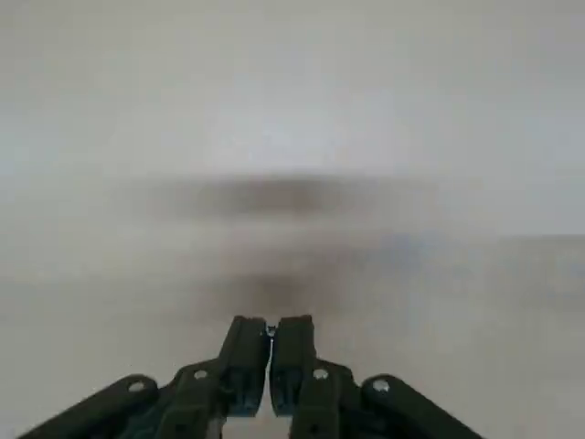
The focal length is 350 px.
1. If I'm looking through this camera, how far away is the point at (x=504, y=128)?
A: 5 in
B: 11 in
B
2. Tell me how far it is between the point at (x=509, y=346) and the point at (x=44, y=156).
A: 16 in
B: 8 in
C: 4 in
A
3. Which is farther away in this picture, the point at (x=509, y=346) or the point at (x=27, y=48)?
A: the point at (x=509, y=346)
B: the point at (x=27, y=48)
A
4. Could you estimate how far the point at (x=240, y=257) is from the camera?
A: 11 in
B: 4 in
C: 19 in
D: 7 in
A
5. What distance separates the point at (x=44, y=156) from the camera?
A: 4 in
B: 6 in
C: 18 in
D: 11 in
D
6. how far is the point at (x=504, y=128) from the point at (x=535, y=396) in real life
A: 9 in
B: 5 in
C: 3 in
A
